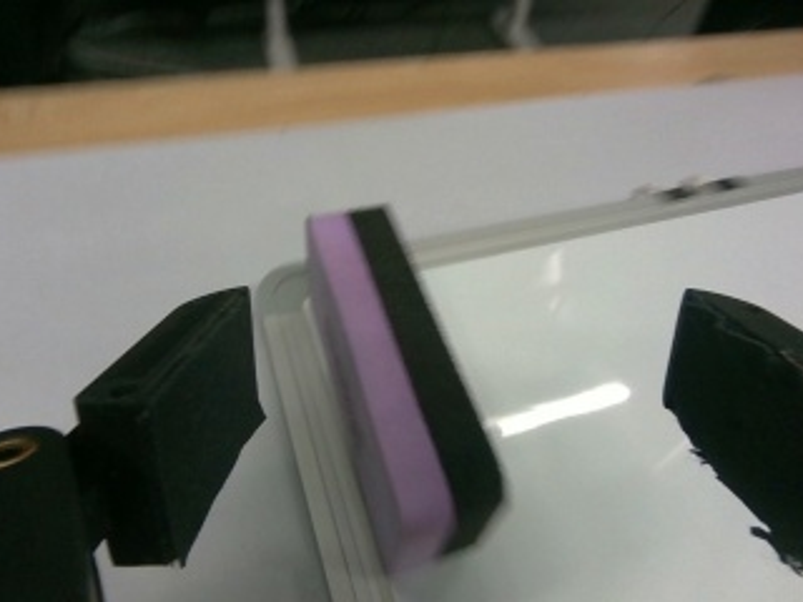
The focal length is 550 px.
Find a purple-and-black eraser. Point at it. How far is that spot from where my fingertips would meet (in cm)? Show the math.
Where the fingertips would meet: at (458, 337), depth ≈ 11.4 cm
Purple-and-black eraser: at (402, 402), depth ≈ 14.0 cm
Ahead = object depth - fingertip depth = 14.0 - 11.4 = 2.6 cm
Right of the fingertips ≈ -1.2 cm
Down from the fingertips ≈ 1.8 cm
Distance = √(ahead² + right² + down²) = √(2.6² + (-1.2)² + 1.8²) = 3.4 cm
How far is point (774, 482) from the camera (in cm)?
7.7
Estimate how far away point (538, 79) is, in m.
0.405
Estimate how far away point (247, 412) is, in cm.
9.4
